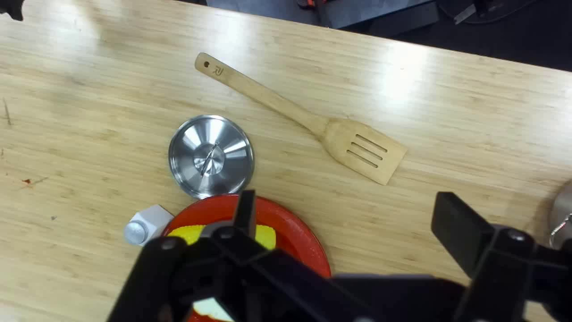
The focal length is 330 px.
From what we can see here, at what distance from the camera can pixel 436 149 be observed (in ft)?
1.391

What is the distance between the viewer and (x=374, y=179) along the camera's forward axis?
0.434 metres

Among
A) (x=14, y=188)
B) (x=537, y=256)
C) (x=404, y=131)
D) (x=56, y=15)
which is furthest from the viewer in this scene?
(x=14, y=188)

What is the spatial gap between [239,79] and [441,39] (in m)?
1.043

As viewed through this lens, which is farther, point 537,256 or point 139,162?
point 139,162

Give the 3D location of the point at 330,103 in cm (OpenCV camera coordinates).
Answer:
(5.8, -7.8, 43.0)

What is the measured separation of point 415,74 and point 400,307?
1.263ft

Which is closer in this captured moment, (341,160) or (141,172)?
(341,160)

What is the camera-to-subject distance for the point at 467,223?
0.132 meters

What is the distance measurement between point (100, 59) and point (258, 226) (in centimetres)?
31.9

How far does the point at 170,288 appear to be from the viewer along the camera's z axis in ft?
0.300

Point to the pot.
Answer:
(562, 214)

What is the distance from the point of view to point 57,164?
0.487m

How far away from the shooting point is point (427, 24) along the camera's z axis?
3.782 feet

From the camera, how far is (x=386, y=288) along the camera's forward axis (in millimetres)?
92

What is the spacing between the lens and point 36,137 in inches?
19.08

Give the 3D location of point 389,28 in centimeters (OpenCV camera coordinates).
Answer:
(36.6, -47.7, 116.1)

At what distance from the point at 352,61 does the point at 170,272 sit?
1.252 feet
